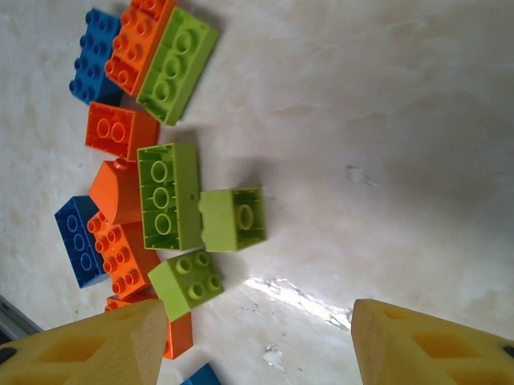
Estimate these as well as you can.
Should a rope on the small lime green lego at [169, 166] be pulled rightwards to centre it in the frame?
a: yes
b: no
a

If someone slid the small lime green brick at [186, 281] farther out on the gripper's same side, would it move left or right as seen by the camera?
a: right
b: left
b

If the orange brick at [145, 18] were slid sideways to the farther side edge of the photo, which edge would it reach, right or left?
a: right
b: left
a

